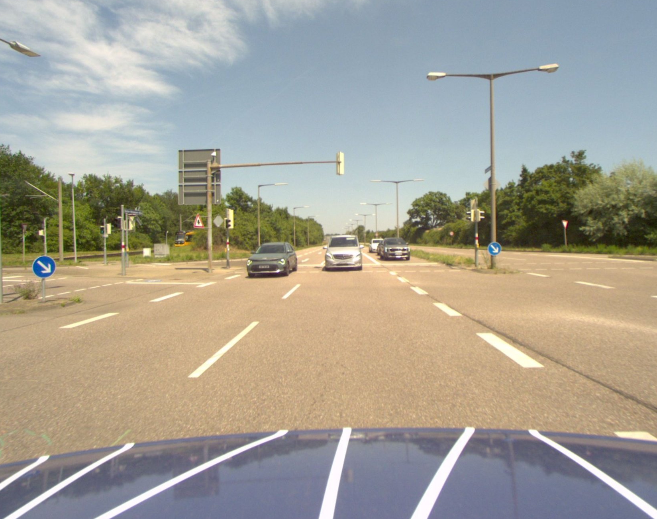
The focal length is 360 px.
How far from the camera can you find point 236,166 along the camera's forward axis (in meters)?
19.2

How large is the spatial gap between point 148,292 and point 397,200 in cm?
3640

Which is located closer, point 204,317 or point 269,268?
point 204,317

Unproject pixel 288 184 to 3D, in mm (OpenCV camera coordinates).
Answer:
(-4792, -9378, 44952)

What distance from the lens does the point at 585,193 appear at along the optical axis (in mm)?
32802

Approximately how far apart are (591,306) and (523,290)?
251 centimetres

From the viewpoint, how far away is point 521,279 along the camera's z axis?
12543 millimetres

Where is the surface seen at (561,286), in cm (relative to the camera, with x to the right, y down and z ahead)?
(701, 82, 1049)

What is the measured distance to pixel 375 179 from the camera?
149 feet

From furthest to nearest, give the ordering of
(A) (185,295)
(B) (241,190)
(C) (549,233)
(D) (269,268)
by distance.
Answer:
(B) (241,190) > (C) (549,233) > (D) (269,268) > (A) (185,295)

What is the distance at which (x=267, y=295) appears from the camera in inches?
459

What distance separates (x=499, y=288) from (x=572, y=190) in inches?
1231

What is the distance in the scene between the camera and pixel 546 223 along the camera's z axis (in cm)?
4033

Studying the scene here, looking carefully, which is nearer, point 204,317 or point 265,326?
point 265,326

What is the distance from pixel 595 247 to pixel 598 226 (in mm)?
3238

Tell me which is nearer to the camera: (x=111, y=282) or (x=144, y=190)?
(x=111, y=282)

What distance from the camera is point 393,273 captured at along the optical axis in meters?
16.4

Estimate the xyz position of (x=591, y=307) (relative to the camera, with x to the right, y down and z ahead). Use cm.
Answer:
(583, 105, 772)

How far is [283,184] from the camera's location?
45.0 metres

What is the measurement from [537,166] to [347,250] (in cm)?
4072

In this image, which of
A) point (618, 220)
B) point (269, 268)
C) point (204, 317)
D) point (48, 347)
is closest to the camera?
point (48, 347)

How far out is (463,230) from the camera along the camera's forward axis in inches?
2336

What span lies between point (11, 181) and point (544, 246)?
6049cm
